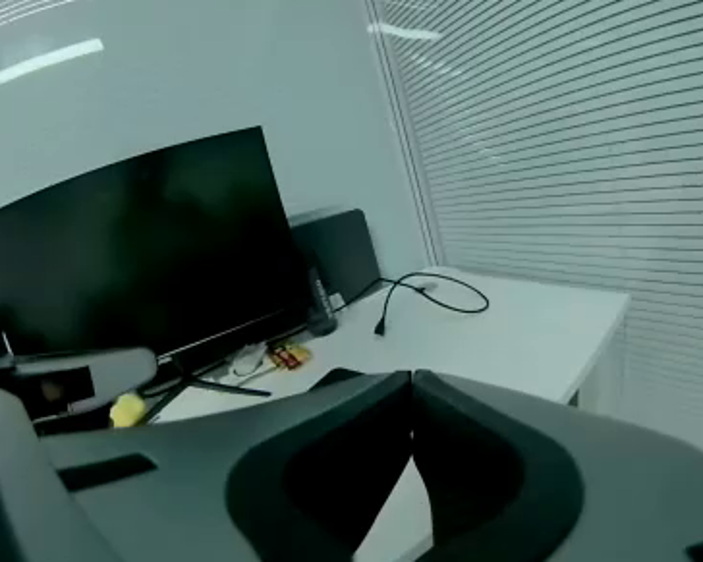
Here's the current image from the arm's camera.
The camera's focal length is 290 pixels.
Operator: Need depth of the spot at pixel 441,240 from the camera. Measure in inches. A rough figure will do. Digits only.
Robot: 35
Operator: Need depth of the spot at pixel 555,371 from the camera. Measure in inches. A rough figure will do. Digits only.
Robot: 13
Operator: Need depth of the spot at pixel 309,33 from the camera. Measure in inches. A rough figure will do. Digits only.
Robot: 26
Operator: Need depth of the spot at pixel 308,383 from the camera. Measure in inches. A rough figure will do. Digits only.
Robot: 20
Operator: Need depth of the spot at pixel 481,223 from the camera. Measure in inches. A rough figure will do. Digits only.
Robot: 28
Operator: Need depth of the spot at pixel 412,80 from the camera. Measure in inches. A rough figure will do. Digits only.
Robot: 28
